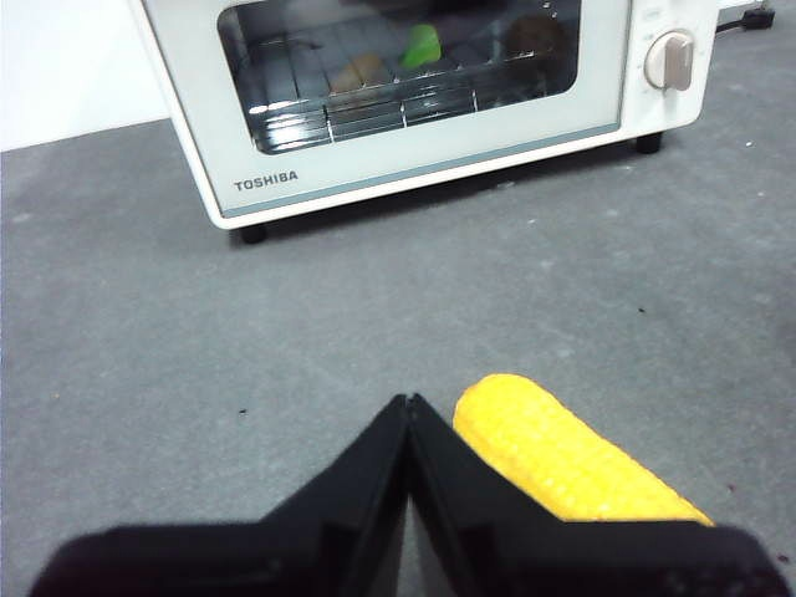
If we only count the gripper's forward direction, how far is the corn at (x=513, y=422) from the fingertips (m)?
0.071

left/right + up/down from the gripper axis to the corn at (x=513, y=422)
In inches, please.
right 1.5; down 1.7

